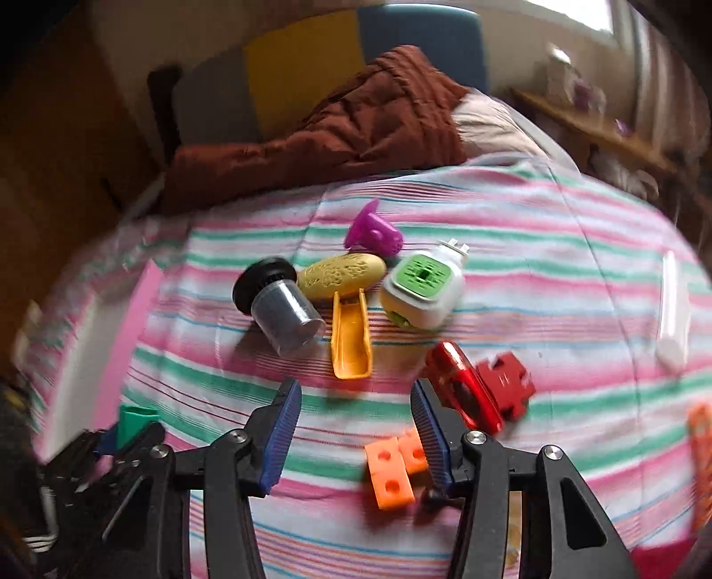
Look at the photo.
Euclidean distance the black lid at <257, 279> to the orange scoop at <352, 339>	0.083 m
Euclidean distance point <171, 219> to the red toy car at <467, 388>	0.524 m
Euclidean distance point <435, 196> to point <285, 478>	0.321 m
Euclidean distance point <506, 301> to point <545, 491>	0.185 m
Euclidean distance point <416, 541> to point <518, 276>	0.225 m
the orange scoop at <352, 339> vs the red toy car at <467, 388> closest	the red toy car
